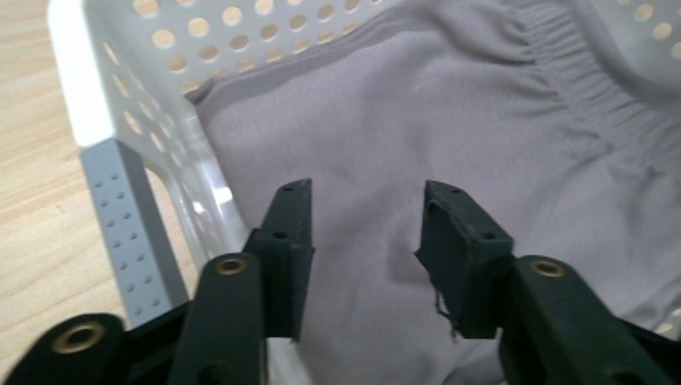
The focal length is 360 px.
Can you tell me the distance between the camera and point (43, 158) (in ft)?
0.60

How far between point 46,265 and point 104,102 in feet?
0.36

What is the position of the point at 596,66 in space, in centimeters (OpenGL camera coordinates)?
(15.6, 7.7, -21.7)

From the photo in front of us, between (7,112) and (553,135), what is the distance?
0.971 feet

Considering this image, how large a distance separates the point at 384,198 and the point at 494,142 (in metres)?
0.07

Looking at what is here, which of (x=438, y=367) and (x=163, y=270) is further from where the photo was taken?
(x=438, y=367)

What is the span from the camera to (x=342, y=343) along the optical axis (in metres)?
0.13

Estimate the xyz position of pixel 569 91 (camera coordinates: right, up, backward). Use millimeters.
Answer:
(133, 59, -206)

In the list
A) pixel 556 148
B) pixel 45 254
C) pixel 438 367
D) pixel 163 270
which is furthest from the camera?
pixel 556 148

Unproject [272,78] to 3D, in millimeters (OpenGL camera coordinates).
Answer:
(-36, 60, -186)

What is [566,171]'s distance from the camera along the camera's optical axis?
18.4cm

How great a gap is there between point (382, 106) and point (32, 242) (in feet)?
0.61

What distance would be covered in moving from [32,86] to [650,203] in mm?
345

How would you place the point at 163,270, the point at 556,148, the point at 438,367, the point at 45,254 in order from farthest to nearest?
the point at 556,148, the point at 45,254, the point at 438,367, the point at 163,270

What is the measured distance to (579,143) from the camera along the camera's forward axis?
0.634 feet

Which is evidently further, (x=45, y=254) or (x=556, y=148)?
(x=556, y=148)

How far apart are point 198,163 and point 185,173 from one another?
0.03 meters

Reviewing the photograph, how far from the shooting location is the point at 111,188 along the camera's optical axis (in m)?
0.09

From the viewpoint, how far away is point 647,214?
186 millimetres

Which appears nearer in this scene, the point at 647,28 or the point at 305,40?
the point at 305,40

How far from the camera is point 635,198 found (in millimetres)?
189

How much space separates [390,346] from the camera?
134 millimetres

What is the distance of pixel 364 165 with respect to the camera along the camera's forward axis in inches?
7.09
